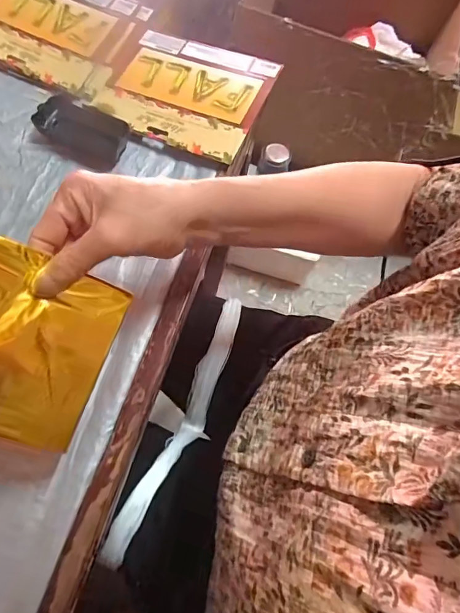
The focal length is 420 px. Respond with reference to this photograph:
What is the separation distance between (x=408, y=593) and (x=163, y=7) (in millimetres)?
1551

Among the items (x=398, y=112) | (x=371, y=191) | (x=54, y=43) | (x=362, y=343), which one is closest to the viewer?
(x=362, y=343)

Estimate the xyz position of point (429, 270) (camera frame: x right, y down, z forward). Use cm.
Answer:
(14.9, -3.0, 33.0)

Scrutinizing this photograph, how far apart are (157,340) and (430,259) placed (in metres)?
0.233

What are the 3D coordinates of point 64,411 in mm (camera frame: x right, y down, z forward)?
(-115, 71, 295)

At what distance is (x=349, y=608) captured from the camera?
0.694 feet

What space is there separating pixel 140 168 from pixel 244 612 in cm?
39.4

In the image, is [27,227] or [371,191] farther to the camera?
[27,227]

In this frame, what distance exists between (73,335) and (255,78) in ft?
1.214

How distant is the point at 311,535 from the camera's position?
247mm

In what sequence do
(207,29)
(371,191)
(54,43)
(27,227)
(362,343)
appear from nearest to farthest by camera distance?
(362,343), (371,191), (27,227), (54,43), (207,29)

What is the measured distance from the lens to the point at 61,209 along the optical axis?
275 mm

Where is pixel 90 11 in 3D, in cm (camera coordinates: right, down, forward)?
(-18.2, -38.7, 48.3)

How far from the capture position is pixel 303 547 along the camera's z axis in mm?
248

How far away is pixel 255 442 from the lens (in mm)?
358

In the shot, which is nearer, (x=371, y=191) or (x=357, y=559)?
(x=357, y=559)

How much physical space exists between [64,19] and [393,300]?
52.1 centimetres

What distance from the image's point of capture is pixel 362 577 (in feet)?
0.699

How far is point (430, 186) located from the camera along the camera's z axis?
0.339m

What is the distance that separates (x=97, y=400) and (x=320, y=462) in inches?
7.85

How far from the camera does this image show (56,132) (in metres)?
0.442

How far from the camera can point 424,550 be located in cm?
20.3

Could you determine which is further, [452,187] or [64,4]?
[64,4]
